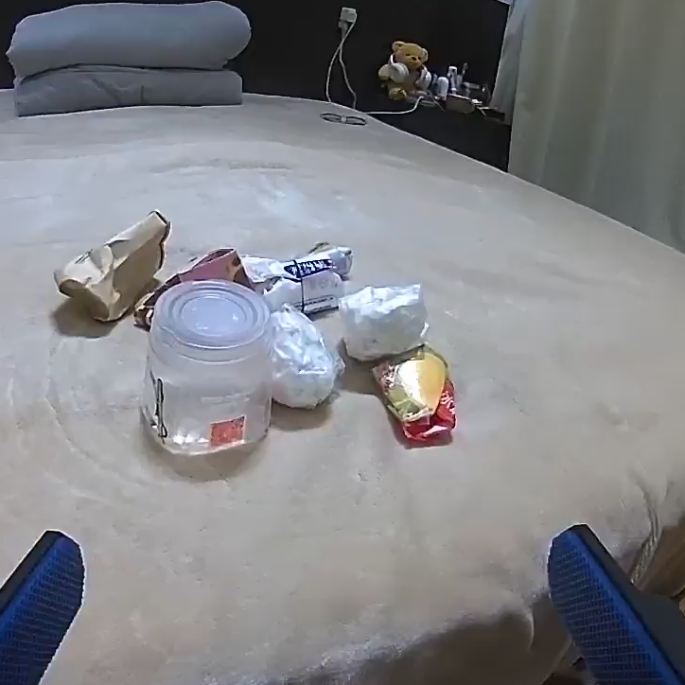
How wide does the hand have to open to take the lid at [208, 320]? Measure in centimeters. 5.6 centimeters
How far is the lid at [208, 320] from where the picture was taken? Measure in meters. 0.281 meters
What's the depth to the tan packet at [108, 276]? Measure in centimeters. 36.9 centimeters
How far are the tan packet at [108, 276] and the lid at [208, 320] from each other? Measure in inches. 5.1 inches
